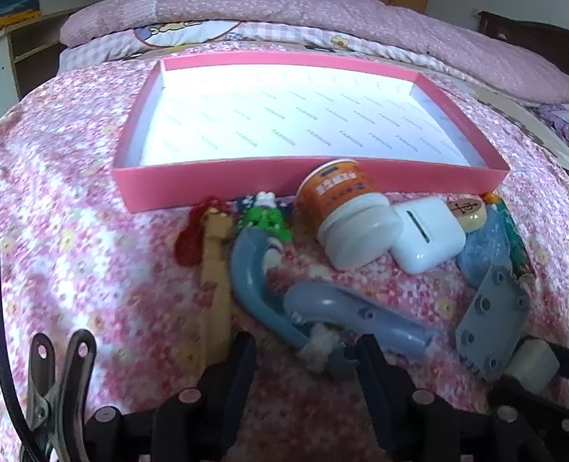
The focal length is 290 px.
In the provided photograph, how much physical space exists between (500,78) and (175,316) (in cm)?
116.6

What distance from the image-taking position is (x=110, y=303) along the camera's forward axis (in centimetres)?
12.1

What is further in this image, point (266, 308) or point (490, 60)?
point (490, 60)

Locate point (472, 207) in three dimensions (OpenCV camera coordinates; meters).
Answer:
(0.123, -0.019, 0.164)

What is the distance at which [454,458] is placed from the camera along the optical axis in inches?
1.69

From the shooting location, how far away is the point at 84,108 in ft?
0.836

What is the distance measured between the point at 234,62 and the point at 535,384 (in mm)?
337

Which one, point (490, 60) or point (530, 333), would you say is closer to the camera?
point (530, 333)

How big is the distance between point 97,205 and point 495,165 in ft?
0.971

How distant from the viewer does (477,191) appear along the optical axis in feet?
0.654

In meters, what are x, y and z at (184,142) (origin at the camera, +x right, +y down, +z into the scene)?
(-0.070, -0.063, 0.190)

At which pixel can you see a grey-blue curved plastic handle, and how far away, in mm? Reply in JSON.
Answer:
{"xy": [344, 317], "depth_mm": 112}

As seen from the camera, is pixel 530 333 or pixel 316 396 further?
pixel 530 333

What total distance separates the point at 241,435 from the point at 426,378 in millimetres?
88

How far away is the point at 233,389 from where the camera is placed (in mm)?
78

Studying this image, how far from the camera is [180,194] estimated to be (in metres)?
0.150

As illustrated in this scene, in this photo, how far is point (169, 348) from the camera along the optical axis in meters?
0.114

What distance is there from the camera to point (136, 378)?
0.102 meters
